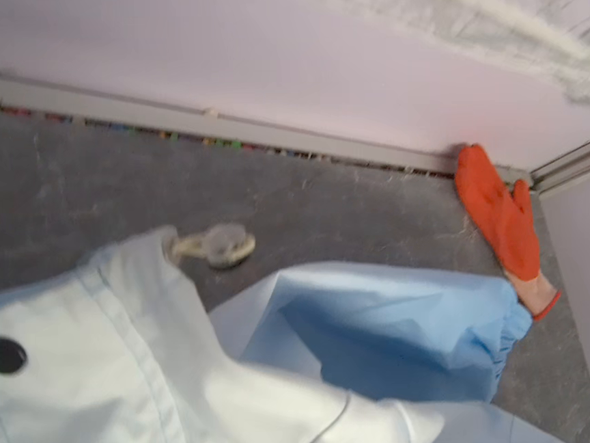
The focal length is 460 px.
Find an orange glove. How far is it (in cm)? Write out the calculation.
Pixel: (499, 210)
Edge pixels: (464, 148), (540, 265)
Size in pixels = sqrt((540 - 464)^2 + (265 - 148)^2) = 140 px
True size ≈ 17.3 cm
Depth = focal length * true size / size in pixels = 460 * 17.3 / 140 = 56.8 cm
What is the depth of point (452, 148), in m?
0.597
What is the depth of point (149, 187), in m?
0.359
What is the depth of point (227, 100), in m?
0.417
